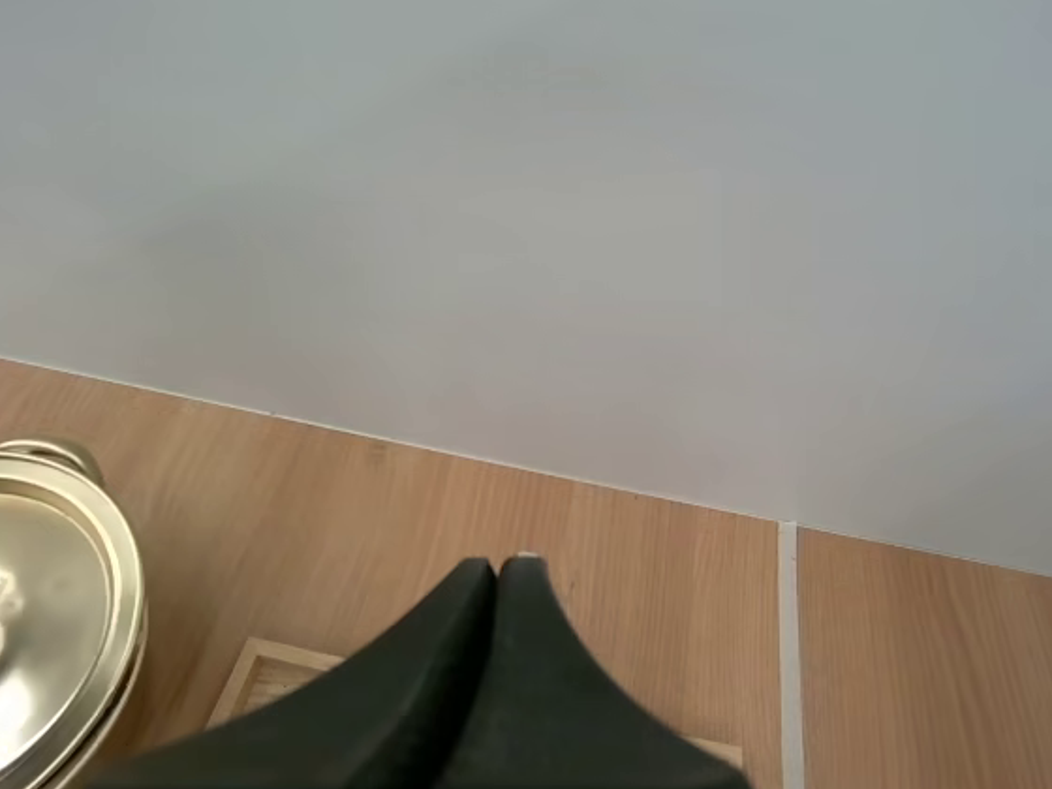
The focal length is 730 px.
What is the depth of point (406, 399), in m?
0.451
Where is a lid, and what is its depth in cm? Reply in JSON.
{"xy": [59, 562], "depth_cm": 33.7}
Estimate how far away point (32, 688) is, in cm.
30.4
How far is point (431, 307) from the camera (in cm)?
38.3
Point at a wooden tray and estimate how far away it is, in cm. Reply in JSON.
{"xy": [271, 667], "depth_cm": 37.7}
